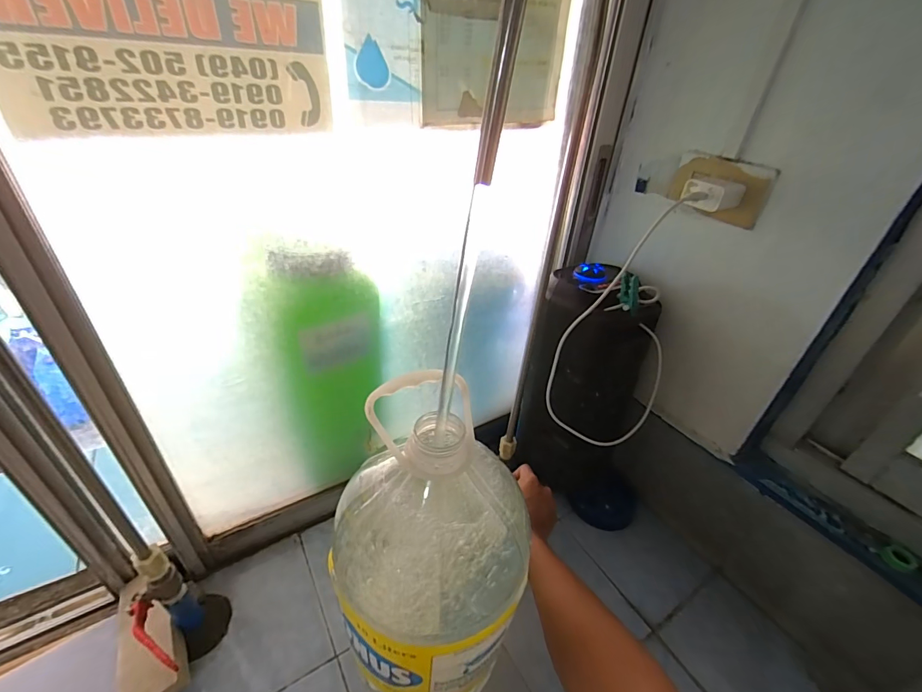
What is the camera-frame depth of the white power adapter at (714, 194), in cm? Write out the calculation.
Edges: (683, 188), (740, 201)
Physical span across the view ~ 7.3 cm
Apparent span = sqrt((740 - 683)**2 + (201 - 188)**2) = 58 px
Focal length ~ 410 px
Depth = focal length * physical span / apparent span = 410 * 7.3 / 58 = 51.6 cm
